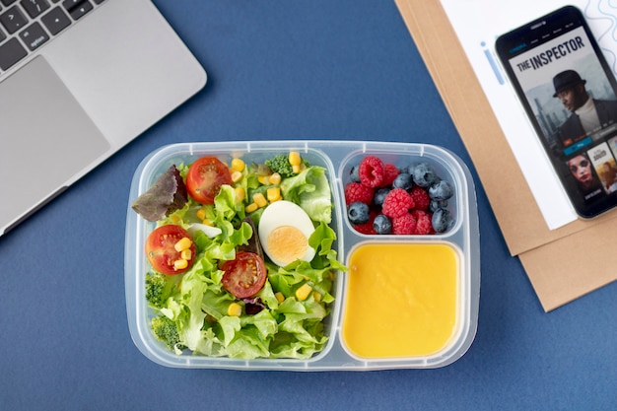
Query: Distance of the green salad from the lens in inches? Just the number.
Result: 25.5
Query: Do you know how wide the boiled egg half near 286,233 is in inches? Just the number.
Result: 1.6
Query: distance camera the clear plastic container
[inches] Just the number.
Result: 25.9
Query: What would the clear plastic container measure tip to tip in inches? Just the number.
Result: 10.1
Query: Measure the width of the sliced cherry tomato near 170,249 from the image. [inches] Just the number.
Result: 1.4
